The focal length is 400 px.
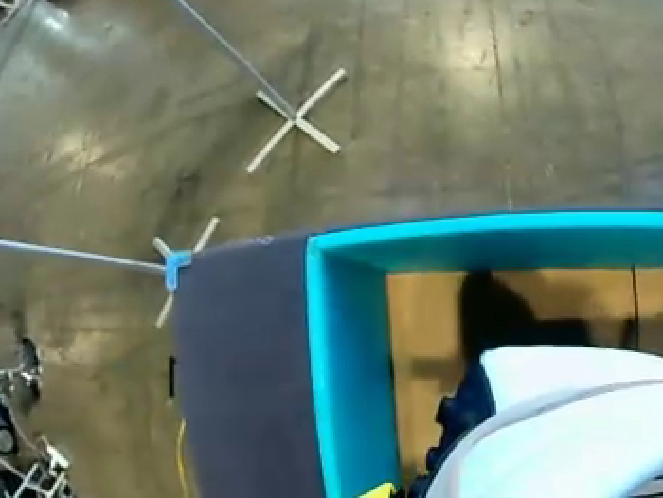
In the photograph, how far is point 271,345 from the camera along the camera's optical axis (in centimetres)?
37.1

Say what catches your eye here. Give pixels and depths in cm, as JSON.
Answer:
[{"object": "box", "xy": [355, 362], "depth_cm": 24.0}]

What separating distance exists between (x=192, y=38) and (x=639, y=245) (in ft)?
6.886

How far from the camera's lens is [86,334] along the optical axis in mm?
1632

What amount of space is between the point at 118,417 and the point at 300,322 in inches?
62.51

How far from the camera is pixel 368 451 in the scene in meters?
0.238

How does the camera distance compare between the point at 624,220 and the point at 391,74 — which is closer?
the point at 624,220

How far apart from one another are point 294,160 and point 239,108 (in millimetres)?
383

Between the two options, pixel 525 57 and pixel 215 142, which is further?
pixel 215 142

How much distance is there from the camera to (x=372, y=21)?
1.359m

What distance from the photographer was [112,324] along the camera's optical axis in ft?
5.111

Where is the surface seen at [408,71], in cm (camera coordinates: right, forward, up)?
(22.3, 125.9, 61.6)

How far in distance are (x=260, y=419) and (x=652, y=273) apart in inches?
15.15

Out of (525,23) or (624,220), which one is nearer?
(624,220)

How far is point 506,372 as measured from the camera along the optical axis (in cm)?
10.5

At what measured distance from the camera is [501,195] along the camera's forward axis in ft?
3.504

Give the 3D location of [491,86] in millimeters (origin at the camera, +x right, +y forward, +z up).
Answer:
(472, 1145, 547)

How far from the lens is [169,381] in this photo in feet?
4.562
